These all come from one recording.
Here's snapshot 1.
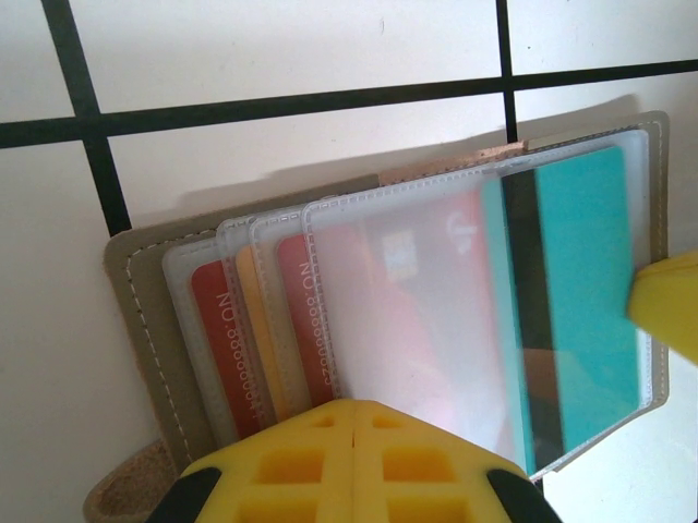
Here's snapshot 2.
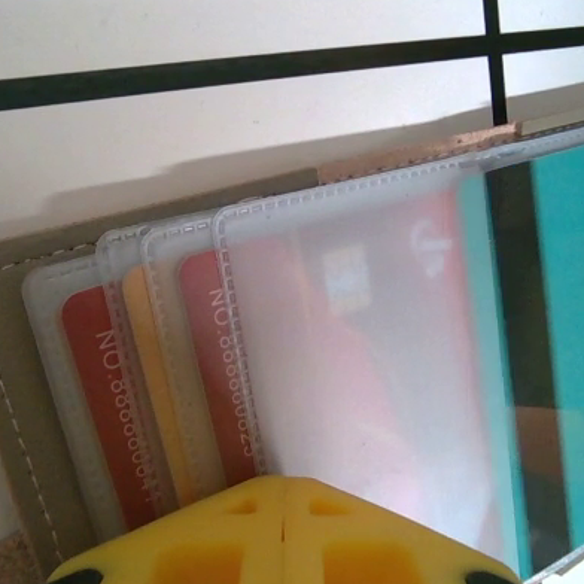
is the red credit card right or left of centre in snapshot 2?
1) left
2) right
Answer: 1
